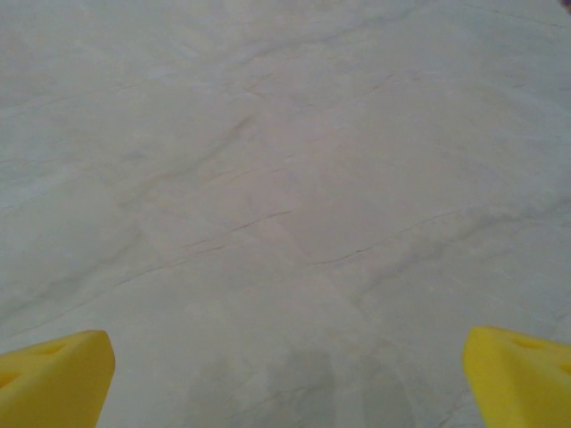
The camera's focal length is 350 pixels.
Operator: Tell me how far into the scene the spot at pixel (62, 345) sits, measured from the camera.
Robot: From the lens, the spot at pixel (62, 345) is about 8.0 centimeters away.
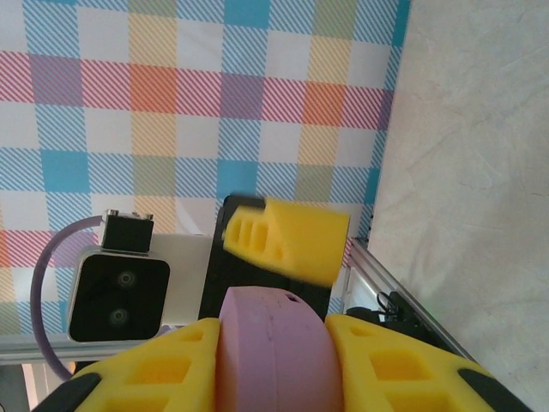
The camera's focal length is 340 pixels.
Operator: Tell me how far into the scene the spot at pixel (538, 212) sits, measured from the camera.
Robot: From the lens, the spot at pixel (538, 212) is about 36.1 centimeters away.
